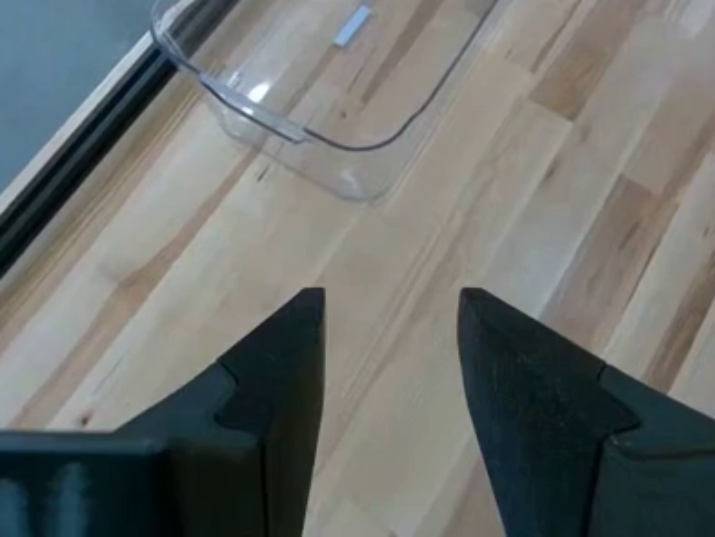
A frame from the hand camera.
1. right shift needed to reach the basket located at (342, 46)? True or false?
false
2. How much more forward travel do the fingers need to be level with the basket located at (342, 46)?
0.378 metres
